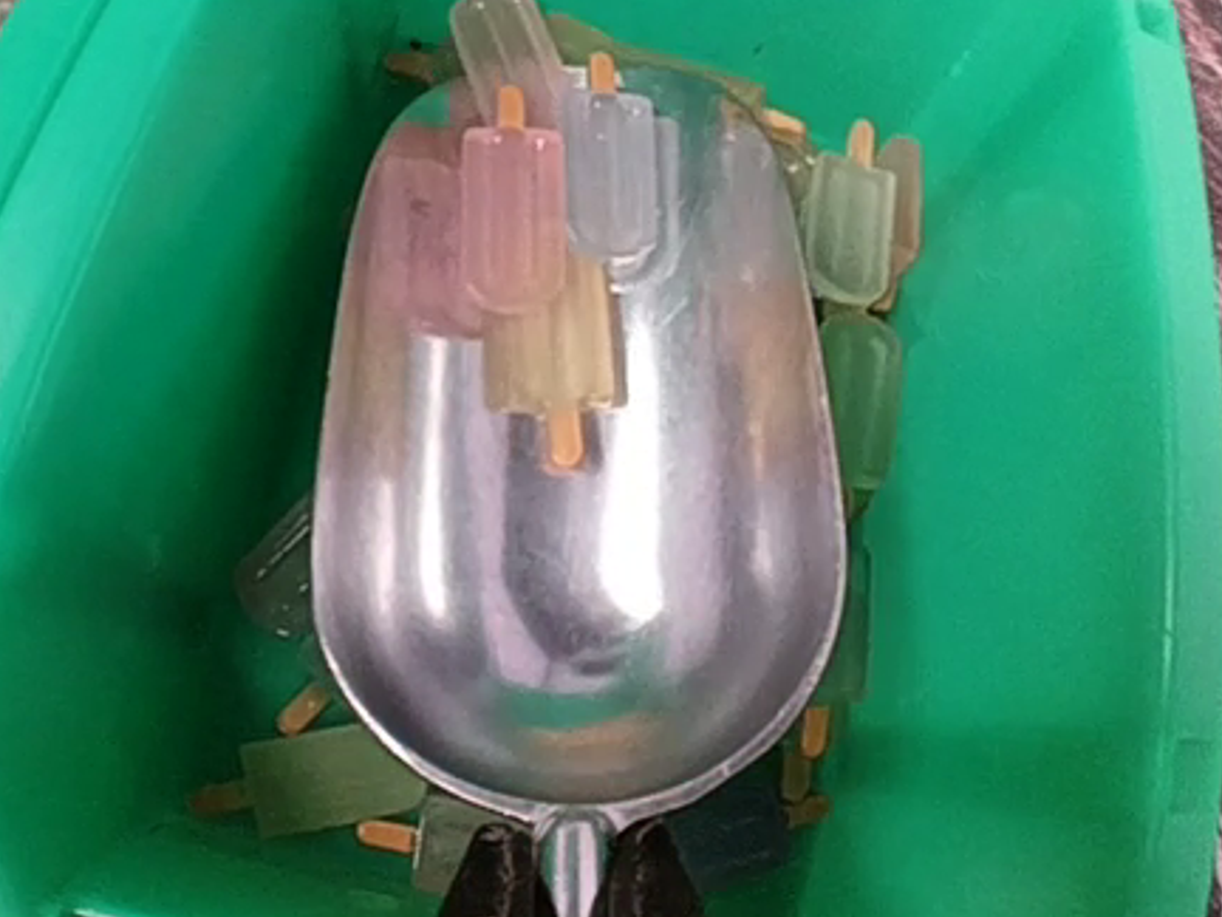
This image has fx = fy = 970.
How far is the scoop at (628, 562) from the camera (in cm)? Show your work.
Real size ≈ 5.7 cm
Opposite edges: (314, 612), (842, 528)
Apparent size = √((842 − 314)² + (612 − 528)²) = 535 px
Distance = focal length × real size / apparent size = 970 × 5.7 / 535 = 10.3 cm
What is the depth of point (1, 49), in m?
0.083
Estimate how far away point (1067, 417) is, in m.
0.103
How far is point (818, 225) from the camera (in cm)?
15.3
